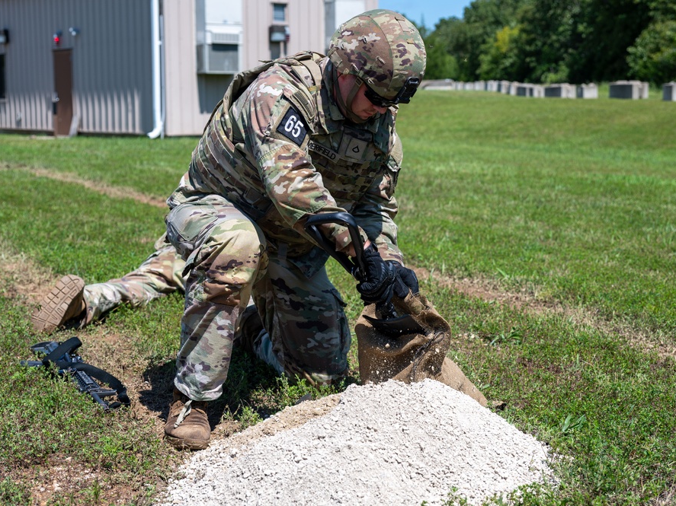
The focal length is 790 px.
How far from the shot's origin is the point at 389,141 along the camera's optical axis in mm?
3781

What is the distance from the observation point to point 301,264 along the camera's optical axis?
4.02 meters

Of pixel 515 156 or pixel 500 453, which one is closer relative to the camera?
pixel 500 453

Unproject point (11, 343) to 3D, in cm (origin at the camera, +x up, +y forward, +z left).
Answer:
(-50, 436, 181)

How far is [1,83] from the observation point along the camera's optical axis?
2264cm

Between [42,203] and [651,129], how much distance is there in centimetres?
1755

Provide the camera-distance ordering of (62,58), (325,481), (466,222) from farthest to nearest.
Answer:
(62,58)
(466,222)
(325,481)

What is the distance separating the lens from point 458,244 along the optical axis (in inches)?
281

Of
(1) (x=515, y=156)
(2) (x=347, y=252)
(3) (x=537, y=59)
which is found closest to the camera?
(2) (x=347, y=252)

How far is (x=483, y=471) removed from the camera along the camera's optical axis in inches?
114

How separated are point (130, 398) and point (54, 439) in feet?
2.01

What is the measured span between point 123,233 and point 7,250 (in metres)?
1.09

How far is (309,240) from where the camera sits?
380 cm

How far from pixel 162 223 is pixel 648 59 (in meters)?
48.2

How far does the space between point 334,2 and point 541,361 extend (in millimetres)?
16033

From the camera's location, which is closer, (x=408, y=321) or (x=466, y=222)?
(x=408, y=321)

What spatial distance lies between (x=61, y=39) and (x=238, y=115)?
1846cm

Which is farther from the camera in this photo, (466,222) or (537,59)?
(537,59)

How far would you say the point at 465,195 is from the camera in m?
10.3

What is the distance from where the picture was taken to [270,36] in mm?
18347

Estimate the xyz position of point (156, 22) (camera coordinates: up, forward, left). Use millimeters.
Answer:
(5091, 17423, 3999)

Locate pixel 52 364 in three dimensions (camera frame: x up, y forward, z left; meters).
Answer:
(-0.56, 3.91, 1.41)

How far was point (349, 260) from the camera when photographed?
11.3 ft
